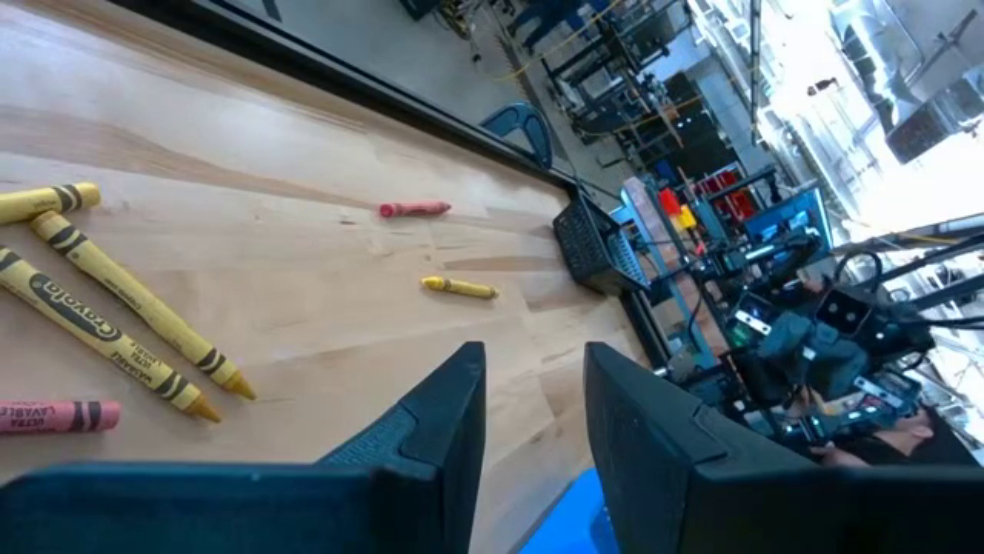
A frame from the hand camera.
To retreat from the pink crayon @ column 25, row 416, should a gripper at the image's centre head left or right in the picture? right
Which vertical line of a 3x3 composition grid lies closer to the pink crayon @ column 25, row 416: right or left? left
